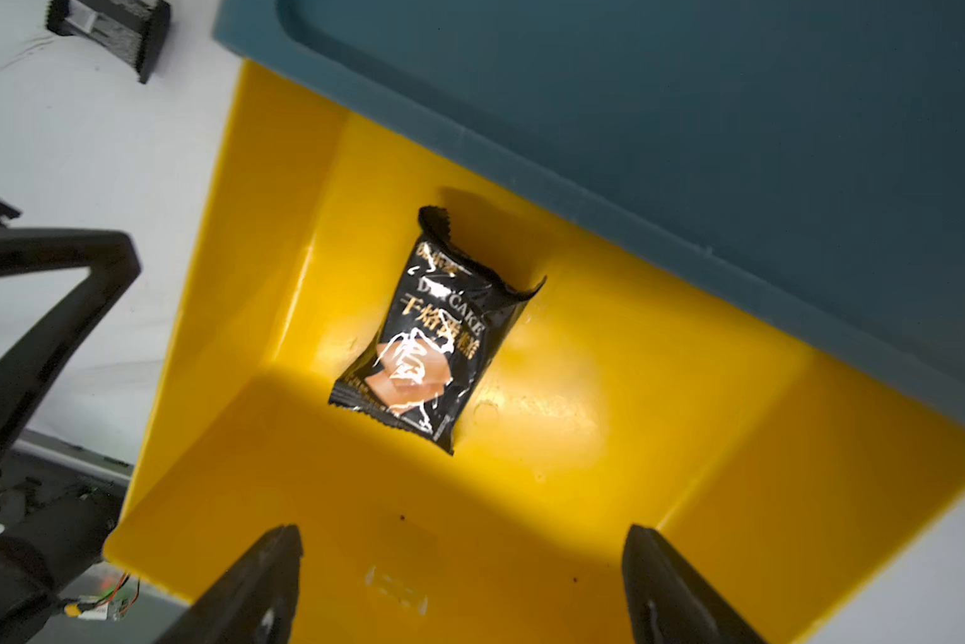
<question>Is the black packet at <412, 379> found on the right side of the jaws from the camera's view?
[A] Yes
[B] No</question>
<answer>B</answer>
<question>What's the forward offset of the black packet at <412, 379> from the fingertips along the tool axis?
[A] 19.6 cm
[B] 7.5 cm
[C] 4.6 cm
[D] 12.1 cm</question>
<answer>B</answer>
